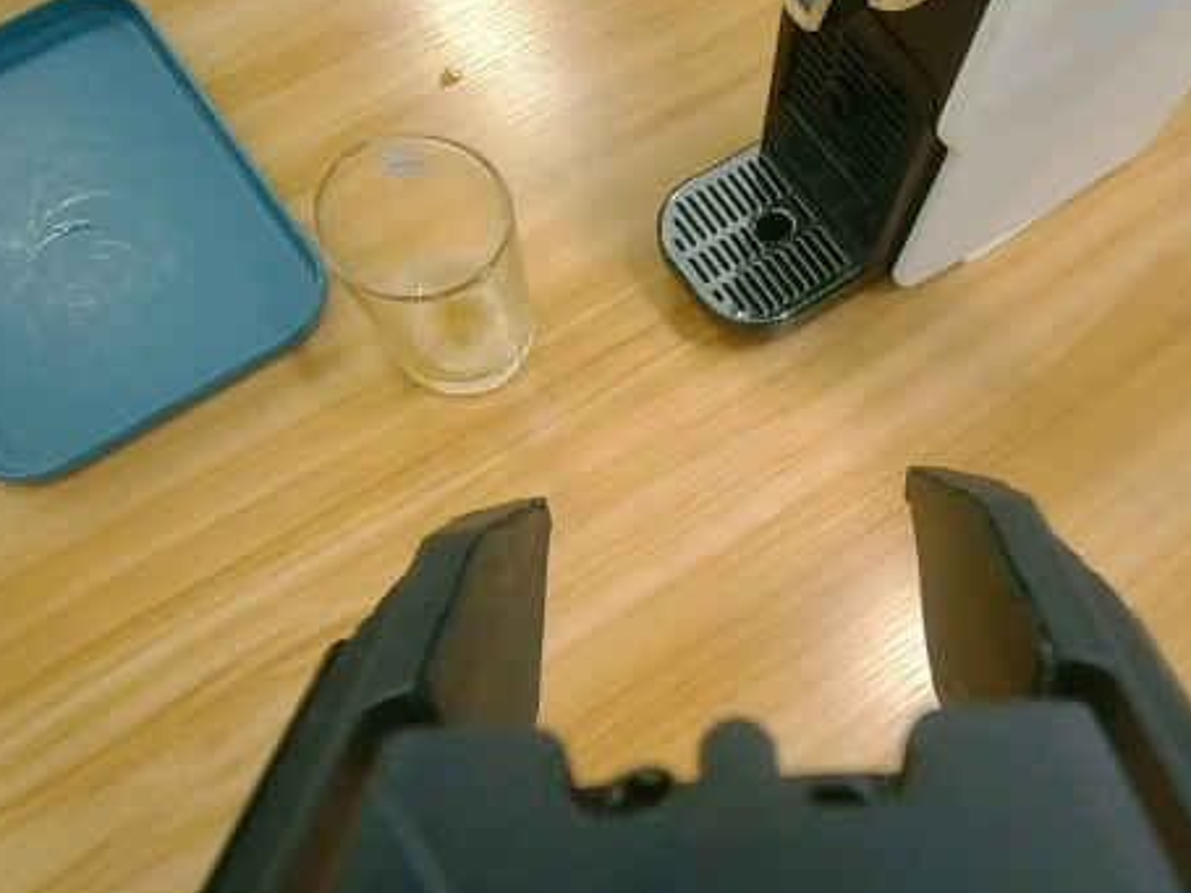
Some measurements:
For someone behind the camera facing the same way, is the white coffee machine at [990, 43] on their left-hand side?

no

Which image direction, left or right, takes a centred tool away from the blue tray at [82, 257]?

right

